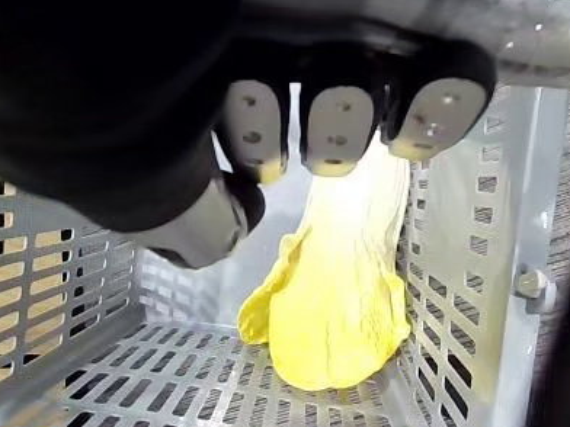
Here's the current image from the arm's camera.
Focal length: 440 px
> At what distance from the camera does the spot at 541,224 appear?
Approximately 14.1 cm
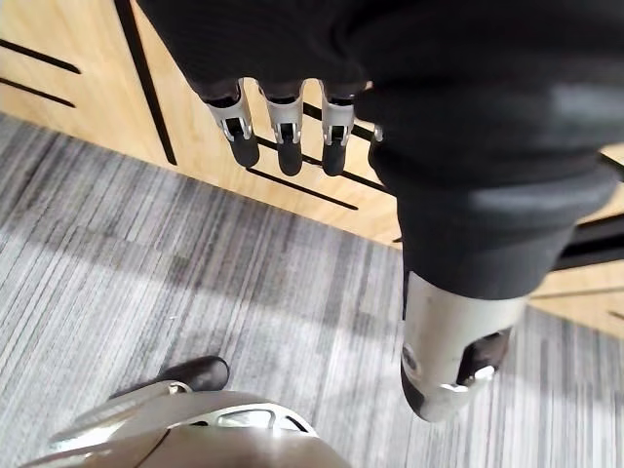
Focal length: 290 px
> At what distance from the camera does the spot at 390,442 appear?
Approximately 64.6 cm
